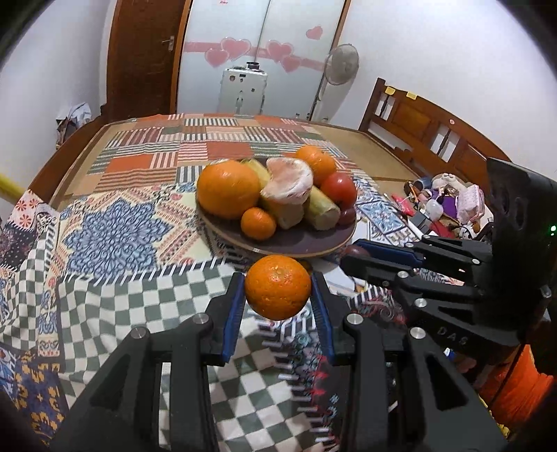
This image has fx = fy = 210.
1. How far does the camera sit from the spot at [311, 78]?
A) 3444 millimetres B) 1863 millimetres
B) 1863 millimetres
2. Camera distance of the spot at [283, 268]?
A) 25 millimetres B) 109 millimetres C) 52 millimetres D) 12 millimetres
B) 109 millimetres
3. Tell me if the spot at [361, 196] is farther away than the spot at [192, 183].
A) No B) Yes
B) Yes
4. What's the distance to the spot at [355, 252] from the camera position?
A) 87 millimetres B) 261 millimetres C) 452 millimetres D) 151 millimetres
D) 151 millimetres
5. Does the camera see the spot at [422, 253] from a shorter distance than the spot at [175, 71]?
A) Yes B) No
A) Yes
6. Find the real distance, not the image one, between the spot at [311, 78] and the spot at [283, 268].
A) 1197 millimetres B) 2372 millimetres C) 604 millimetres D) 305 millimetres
B) 2372 millimetres
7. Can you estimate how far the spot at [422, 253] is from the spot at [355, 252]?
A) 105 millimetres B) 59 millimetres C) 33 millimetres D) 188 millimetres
B) 59 millimetres
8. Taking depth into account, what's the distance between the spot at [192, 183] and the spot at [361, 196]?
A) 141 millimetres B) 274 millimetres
B) 274 millimetres
